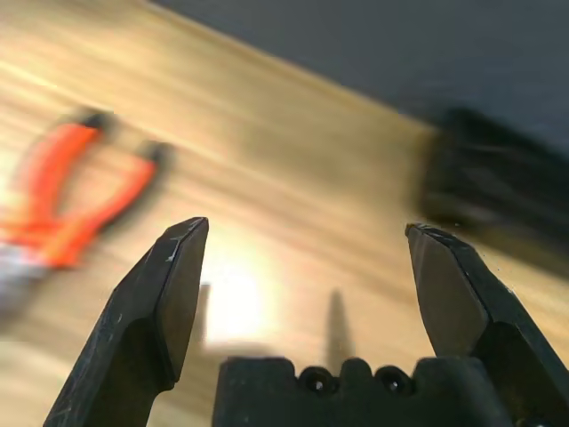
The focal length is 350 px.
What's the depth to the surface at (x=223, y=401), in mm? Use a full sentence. The distance between the lens and the surface at (x=223, y=401) is 58 mm.
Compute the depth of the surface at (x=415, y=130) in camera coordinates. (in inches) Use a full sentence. Along the camera's viewing axis, the surface at (x=415, y=130) is 10.5 in out.
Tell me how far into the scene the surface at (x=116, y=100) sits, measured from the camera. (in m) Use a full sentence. Along the camera's viewing axis, the surface at (x=116, y=100) is 0.233 m out.
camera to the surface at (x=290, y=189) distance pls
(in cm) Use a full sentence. Relative to the camera, the surface at (x=290, y=189) sits at a depth of 23.0 cm.
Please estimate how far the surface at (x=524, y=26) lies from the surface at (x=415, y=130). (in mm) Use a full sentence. In the real scene, the surface at (x=524, y=26) and the surface at (x=415, y=130) are separated by 93 mm, point to point.
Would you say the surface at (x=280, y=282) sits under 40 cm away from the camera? yep
